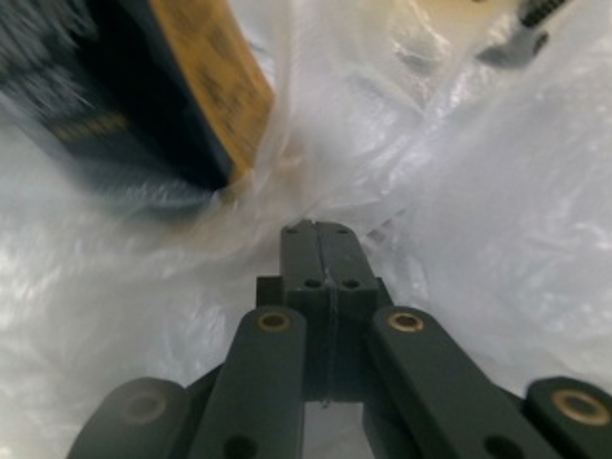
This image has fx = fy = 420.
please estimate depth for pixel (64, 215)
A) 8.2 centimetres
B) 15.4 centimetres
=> B)
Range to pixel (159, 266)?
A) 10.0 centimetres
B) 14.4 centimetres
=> B)
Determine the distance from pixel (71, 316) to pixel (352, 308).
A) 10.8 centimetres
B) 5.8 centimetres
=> A)
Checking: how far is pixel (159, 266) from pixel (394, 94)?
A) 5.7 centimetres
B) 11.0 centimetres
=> B)
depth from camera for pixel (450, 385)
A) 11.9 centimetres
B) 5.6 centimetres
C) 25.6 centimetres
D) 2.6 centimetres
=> B)
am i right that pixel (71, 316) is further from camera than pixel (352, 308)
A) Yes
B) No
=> A)
